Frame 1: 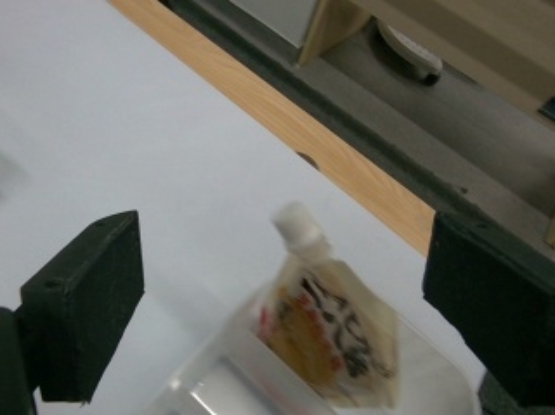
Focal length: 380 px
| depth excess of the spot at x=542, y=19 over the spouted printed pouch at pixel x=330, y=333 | 0.879 metres |
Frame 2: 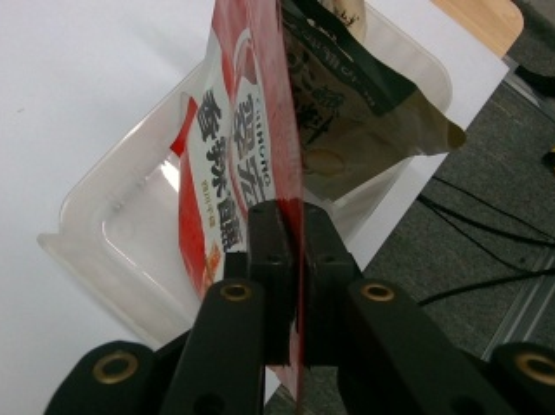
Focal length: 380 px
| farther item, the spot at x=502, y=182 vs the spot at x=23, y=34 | the spot at x=502, y=182 |
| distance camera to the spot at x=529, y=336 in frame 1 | 0.069 metres |
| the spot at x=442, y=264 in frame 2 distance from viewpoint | 1.015 metres |
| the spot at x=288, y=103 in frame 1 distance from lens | 0.498 metres |
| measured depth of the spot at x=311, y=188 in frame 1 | 0.400 metres |
